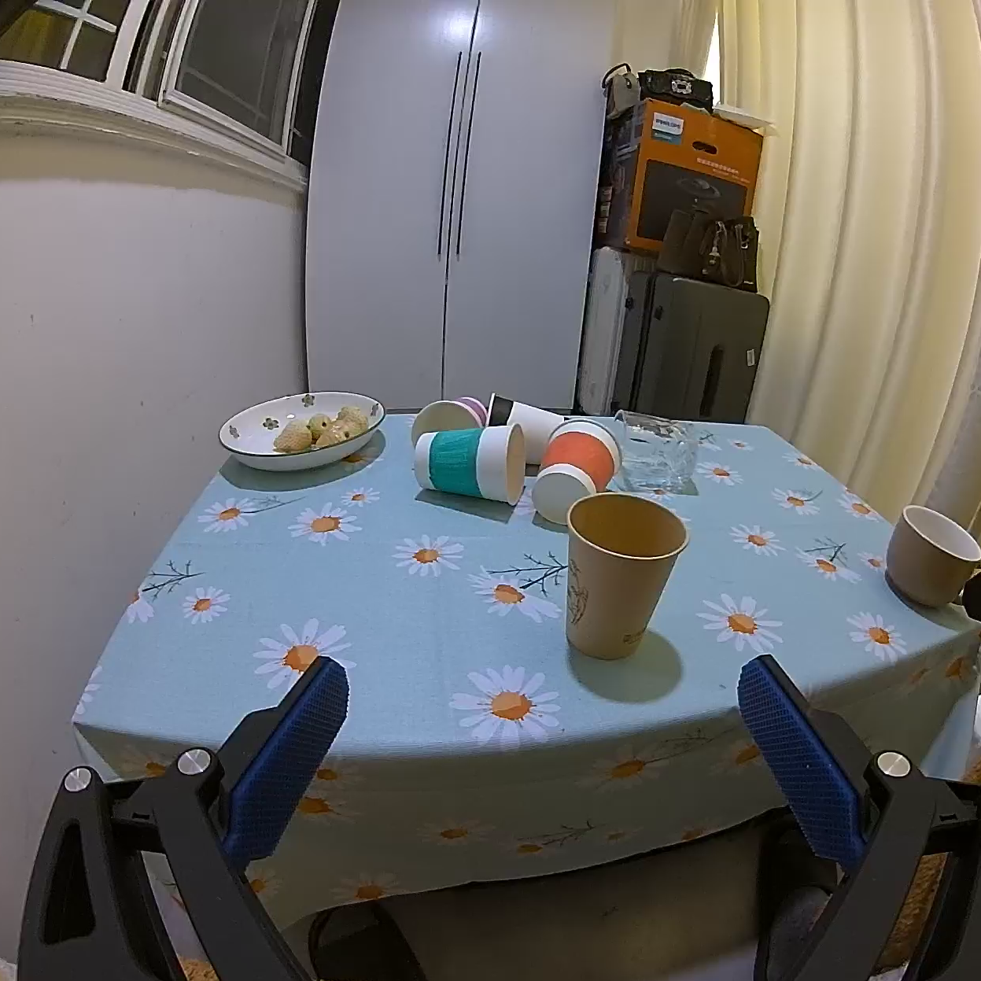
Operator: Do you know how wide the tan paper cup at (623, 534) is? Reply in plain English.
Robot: I'd estimate 2 inches.
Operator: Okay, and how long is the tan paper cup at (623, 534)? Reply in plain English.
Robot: Roughly 4 inches at its longest.
